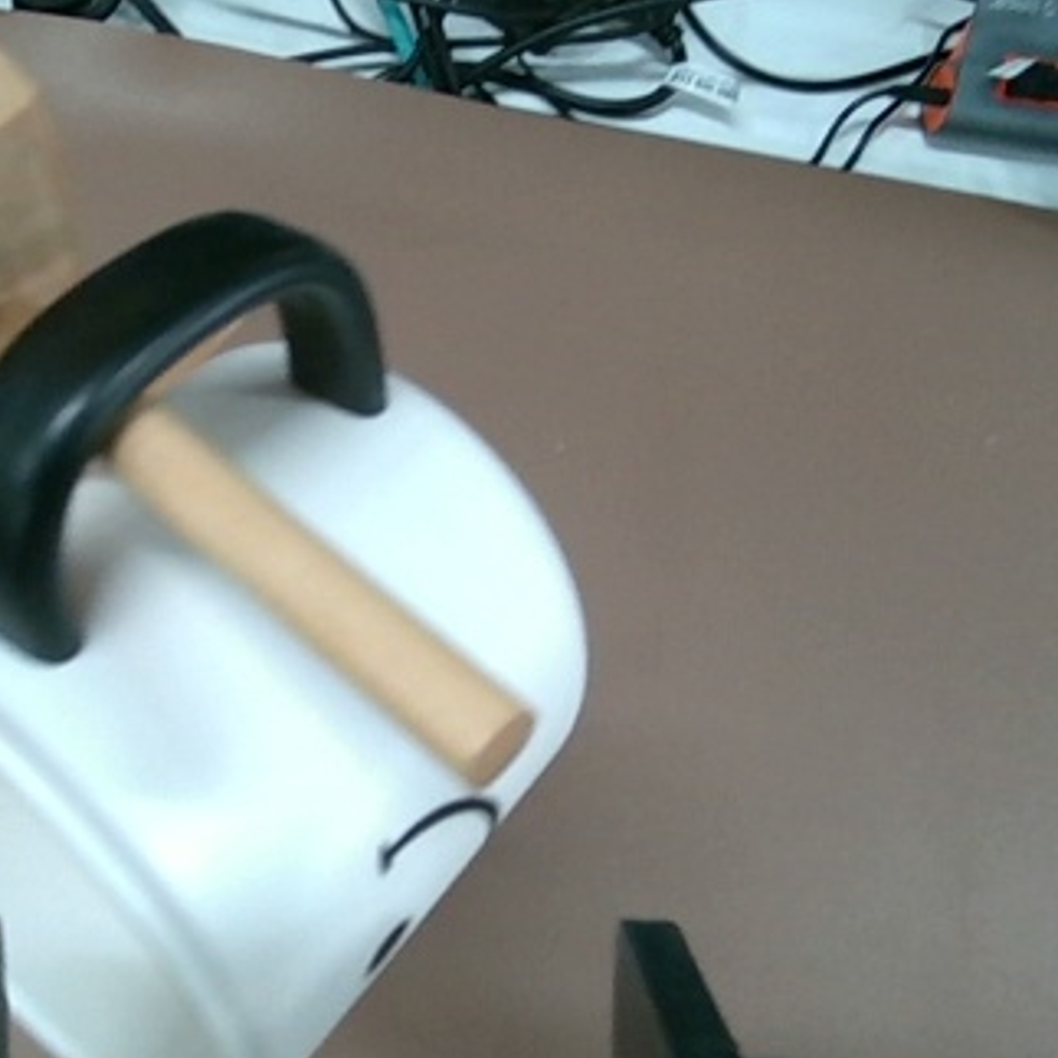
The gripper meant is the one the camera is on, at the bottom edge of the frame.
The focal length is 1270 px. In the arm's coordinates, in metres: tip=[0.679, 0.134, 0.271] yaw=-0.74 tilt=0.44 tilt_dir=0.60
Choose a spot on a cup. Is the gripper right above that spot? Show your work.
Cup: pixel (204, 840)
Spot straight below the gripper: (307, 1008)
Error right in the picture ~ -0.013 m
Error up in the picture ~ 0.019 m
Picture right, in the arm's axes = (cos(yaw), sin(yaw)) = (cos(-0.74), sin(-0.74)) = (0.738, -0.674)
Picture up, in the arm's axes = (-sin(yaw), cos(yaw)) = (0.674, 0.738)
Move = error right * picture right + error up * picture up = -0.013 * (0.738, -0.674) + 0.019 * (0.674, 0.738) = (0.003, 0.023) m
Target = tip + move = (0.679, 0.134) + (0.003, 0.023) = (0.682, 0.157) m
Distance to move = sqrt(0.003**2 + 0.023**2) = 0.023 m
Lined up (within 0.02 m)? 0.023 >= 0.02, so no
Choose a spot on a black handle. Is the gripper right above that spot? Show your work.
Black handle: pixel (83, 365)
Spot straight below the gripper: (307, 1008)
Error right in the picture ~ -0.026 m
Error up in the picture ~ 0.066 m
Picture right, in the arm's axes = (cos(yaw), sin(yaw)) = (cos(-0.74), sin(-0.74)) = (0.738, -0.674)
Picture up, in the arm's axes = (-sin(yaw), cos(yaw)) = (0.674, 0.738)
Move = error right * picture right + error up * picture up = -0.026 * (0.738, -0.674) + 0.066 * (0.674, 0.738) = (0.025, 0.066) m
Target = tip + move = (0.679, 0.134) + (0.025, 0.066) = (0.704, 0.200) m
Distance to move = sqrt(0.025**2 + 0.066**2) = 0.071 m
Lined up (within 0.02 m)? 0.071 >= 0.02, so no
